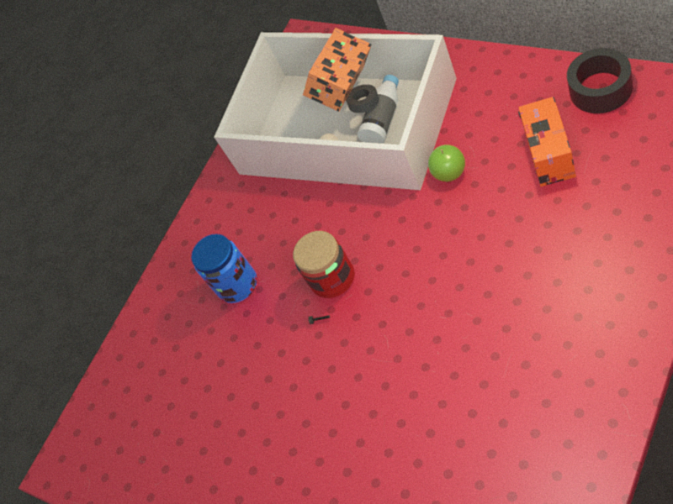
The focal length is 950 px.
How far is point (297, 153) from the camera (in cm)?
172.7
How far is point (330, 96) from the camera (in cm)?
172.8
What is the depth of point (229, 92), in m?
2.985
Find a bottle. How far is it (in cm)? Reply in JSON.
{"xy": [380, 112], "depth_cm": 176.4}
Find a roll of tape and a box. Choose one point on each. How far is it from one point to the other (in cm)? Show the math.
Roll of tape: at (599, 65), depth ≈ 169.8 cm
Box: at (548, 141), depth ≈ 158.3 cm
Offset in the image plane ≈ 19.0 cm
Depth offset = 169.8 − 158.3 = 11.5 cm
Distance = √(offset in the image plane² + depth offset²) = √(19.0² + 11.5²) = 22.2 cm
